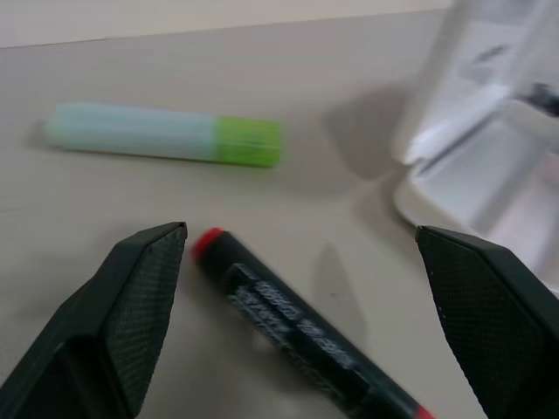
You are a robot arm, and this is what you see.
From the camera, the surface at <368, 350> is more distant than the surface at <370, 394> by 2.0 cm.
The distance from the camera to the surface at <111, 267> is 6.7 cm.
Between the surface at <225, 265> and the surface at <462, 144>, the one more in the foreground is the surface at <225, 265>.
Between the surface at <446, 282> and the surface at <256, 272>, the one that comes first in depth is the surface at <446, 282>.
